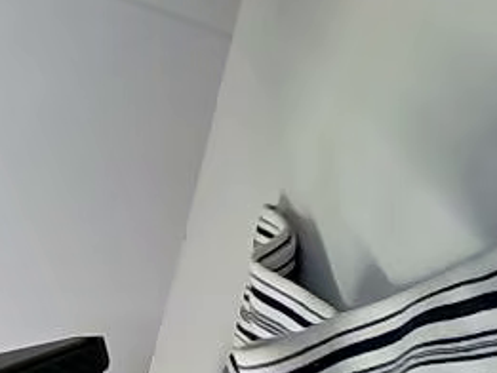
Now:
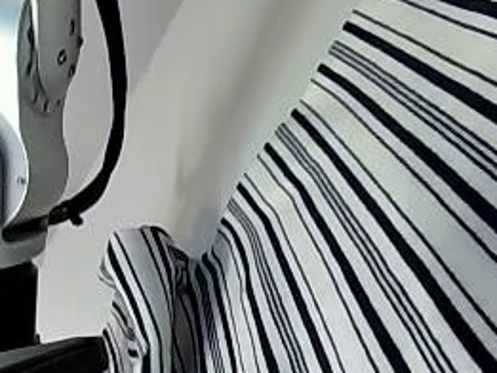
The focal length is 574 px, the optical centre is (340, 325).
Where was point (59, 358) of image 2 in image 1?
on the gripper
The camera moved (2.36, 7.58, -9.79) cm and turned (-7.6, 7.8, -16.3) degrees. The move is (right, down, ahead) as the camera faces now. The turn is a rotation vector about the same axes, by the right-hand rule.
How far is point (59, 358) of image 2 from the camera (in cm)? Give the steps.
In image 1: it moves with the camera, so can't triangulate
Depth ≈ 8.7 cm
